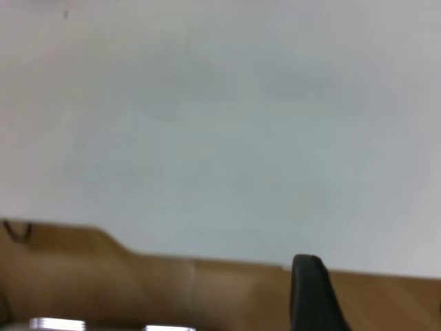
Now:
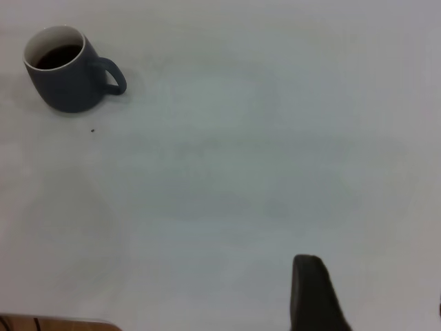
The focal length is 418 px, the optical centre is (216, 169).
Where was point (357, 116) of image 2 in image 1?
[372, 10]
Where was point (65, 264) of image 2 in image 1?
[56, 167]
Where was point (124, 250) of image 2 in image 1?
[117, 155]
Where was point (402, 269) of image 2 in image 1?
[397, 182]
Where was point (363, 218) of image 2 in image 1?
[364, 128]
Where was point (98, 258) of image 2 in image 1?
[90, 162]
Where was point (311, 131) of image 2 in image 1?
[320, 27]
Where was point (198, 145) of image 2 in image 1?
[194, 40]
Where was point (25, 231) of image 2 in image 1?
[12, 131]
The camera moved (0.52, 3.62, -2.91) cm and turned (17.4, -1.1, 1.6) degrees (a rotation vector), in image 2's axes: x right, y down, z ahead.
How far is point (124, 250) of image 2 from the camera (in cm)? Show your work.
Same point in image 1: (117, 155)
Lens distortion: small
Without the rotation = (117, 155) rotated by (-17.4, 1.1, -1.6) degrees = (123, 287)
Parallax in y = 287 - 250 = 37 px
Pixels from centre = 287 - 169 = 118 px
Depth = (focal length * move down - pixels from centre * move ahead) / parallax = (418 * 3.62 - 118 * (-2.91)) / 37 = (1513.16 - (-343.38)) / 37 = 1856.54 / 37 = 50.2 cm
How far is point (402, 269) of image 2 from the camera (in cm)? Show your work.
Same point in image 1: (397, 182)
Lens distortion: small
Without the rotation = (397, 182) rotated by (-17.4, 1.1, -1.6) degrees = (419, 309)
Parallax in y = 309 - 269 = 40 px
Pixels from centre = 309 - 169 = 140 px
Depth = (focal length * move down - pixels from centre * move ahead) / parallax = (418 * 3.62 - 140 * (-2.91)) / 40 = (1513.16 - (-407.4)) / 40 = 1920.56 / 40 = 48.0 cm
